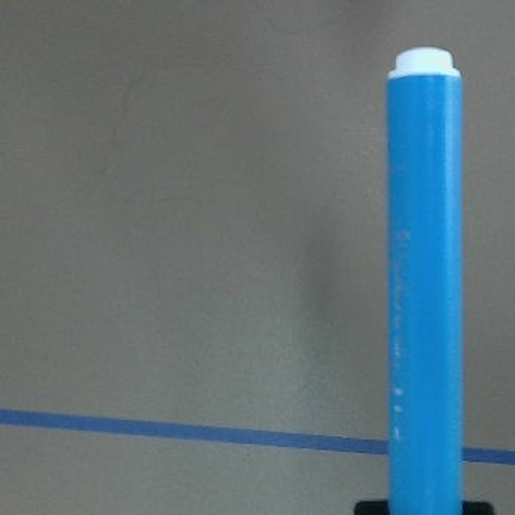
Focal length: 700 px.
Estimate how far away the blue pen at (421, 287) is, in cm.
13.4
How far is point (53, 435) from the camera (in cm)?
40.2
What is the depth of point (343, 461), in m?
0.42
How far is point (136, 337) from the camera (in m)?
0.39
